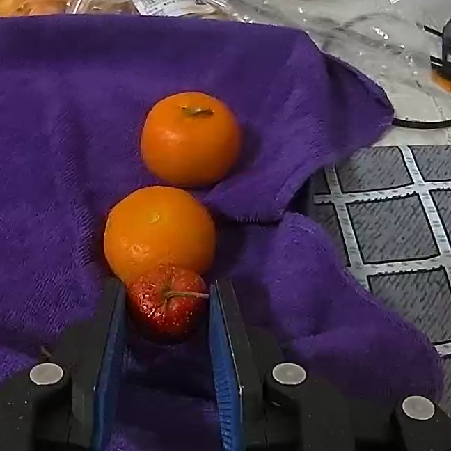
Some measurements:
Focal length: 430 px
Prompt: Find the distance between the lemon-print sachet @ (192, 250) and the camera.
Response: I can't see the lemon-print sachet here.

